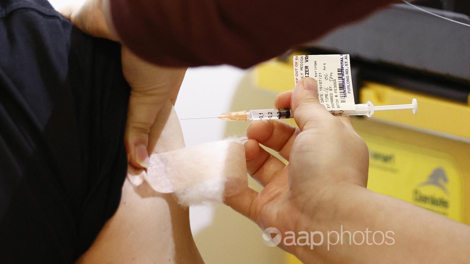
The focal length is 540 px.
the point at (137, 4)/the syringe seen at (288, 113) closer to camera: the point at (137, 4)
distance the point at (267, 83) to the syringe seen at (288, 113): 10.6 cm
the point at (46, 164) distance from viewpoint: 28.4 cm
